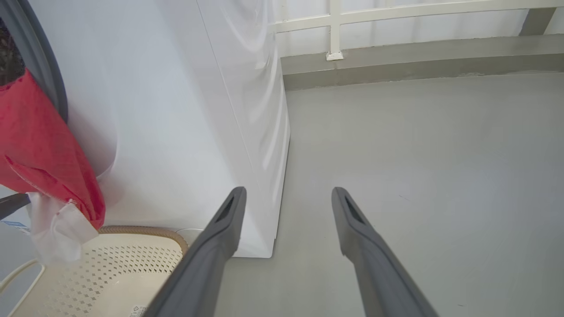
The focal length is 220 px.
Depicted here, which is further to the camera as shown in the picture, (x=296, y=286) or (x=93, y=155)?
(x=296, y=286)

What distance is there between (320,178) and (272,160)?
17.2cm

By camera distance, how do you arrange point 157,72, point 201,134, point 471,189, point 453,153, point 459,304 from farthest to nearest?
point 453,153 > point 471,189 > point 459,304 > point 201,134 > point 157,72

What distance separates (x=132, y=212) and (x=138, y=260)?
0.466ft

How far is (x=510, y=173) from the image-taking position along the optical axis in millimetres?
458

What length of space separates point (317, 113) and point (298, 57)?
0.391 metres

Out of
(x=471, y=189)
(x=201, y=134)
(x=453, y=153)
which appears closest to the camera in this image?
(x=201, y=134)

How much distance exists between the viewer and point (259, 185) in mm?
338

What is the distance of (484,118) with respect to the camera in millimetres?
603

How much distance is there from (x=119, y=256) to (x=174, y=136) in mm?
344

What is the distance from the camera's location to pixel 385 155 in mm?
565

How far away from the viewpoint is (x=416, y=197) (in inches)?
18.02

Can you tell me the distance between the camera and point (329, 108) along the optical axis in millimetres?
771

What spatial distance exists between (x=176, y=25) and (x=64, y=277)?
476mm

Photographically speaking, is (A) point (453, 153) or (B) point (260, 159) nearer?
(B) point (260, 159)

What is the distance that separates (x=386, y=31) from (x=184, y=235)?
113.9 centimetres

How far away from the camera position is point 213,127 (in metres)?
0.201

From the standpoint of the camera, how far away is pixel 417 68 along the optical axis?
82.3 cm

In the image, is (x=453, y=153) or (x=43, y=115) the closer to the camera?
(x=43, y=115)

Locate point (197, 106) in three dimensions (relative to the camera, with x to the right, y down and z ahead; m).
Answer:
(-0.071, -0.044, 0.183)

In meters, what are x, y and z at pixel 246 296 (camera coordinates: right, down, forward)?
(-0.061, 0.240, 0.370)

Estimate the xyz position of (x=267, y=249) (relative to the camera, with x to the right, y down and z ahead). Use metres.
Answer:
(-0.025, 0.157, 0.371)

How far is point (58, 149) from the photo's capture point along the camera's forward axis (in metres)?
0.218
